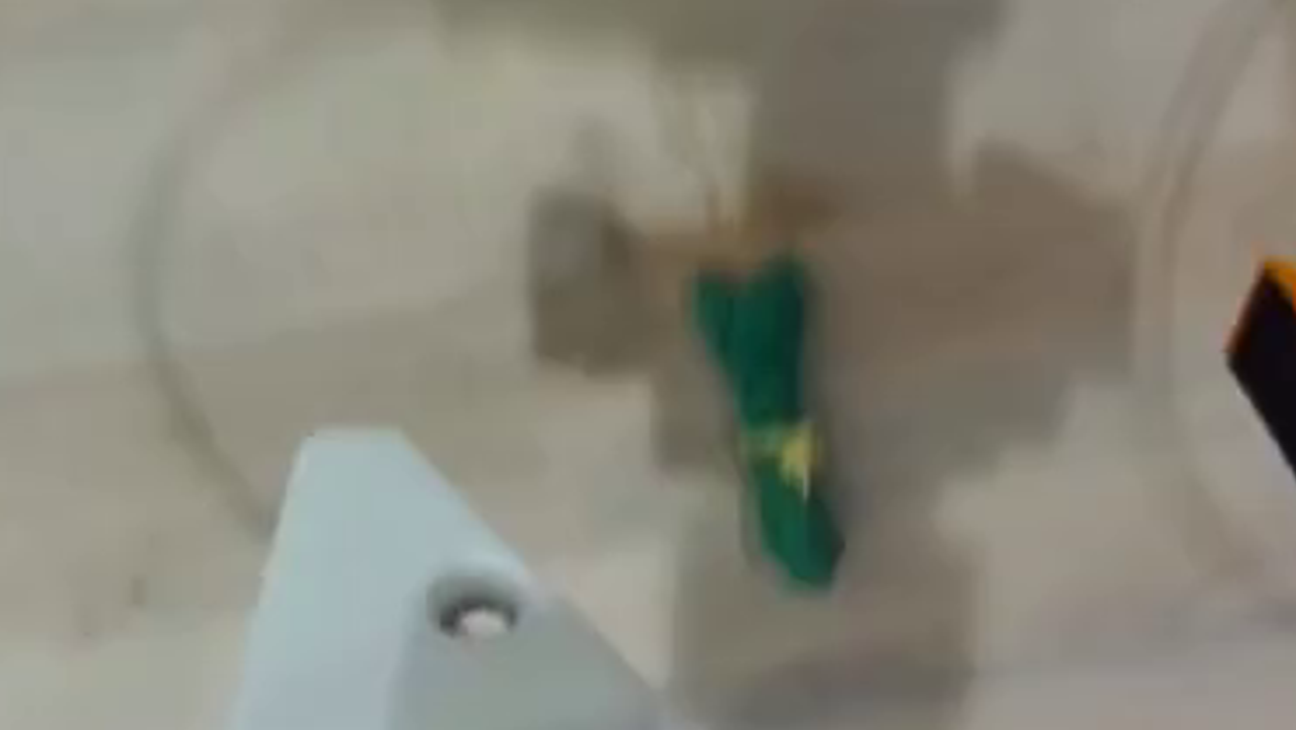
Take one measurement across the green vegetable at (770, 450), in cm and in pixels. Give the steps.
True size ≈ 10.3 cm
Opposite edges: (748, 271), (787, 583)
Apparent size = √((787 − 748)² + (583 − 271)²) = 314 px
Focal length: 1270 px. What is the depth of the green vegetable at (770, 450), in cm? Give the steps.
Distance = focal length × true size ÷ apparent size = 1270 × 10.3 ÷ 314 = 41.7 cm
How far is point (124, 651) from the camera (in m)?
0.428
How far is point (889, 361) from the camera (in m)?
0.419
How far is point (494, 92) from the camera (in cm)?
42.1
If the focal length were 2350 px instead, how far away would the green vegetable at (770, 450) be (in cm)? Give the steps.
Distance = focal length × true size ÷ apparent size = 2350 × 10.3 ÷ 314 = 77.1 cm
